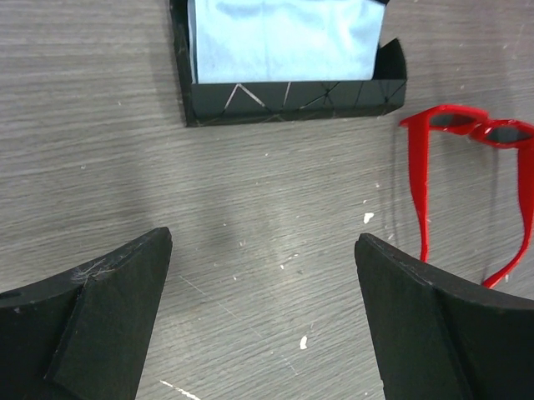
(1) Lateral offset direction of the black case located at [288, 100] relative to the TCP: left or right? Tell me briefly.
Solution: Should be right.
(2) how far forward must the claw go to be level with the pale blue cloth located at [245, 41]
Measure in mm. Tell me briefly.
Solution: Still 129 millimetres.
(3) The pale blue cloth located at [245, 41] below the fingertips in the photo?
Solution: No.
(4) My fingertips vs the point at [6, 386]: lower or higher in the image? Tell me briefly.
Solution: The fingertips are higher in the image.
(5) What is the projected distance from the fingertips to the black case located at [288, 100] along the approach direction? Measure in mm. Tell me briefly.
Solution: Roughly 94 millimetres ahead of the tips.
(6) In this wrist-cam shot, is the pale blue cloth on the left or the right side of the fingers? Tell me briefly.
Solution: Hmm, left.
